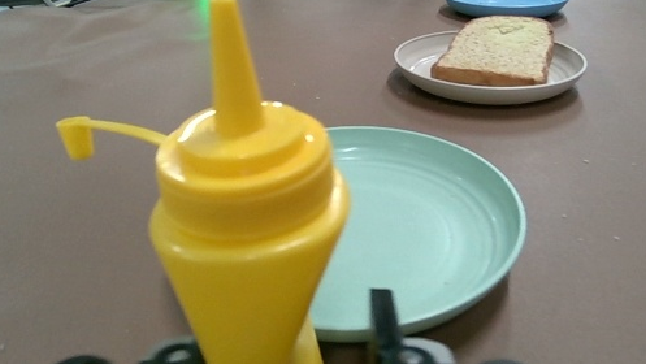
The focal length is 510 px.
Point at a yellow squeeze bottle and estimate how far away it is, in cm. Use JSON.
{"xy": [252, 208], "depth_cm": 9.3}
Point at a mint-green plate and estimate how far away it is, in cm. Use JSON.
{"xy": [434, 234], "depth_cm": 30.3}
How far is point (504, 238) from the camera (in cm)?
28.1
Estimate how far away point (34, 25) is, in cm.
82.4
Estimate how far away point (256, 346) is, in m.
0.108
